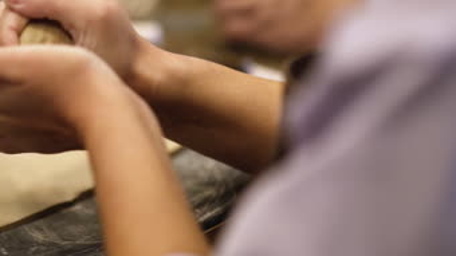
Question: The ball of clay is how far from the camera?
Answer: 0.821 metres

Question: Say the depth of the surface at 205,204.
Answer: 0.879 metres

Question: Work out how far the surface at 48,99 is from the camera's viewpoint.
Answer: 0.731 metres

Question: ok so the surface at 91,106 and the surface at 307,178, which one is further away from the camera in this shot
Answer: The surface at 91,106

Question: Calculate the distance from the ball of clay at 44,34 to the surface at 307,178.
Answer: 0.280 metres

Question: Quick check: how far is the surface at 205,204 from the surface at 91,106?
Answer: 0.197 metres

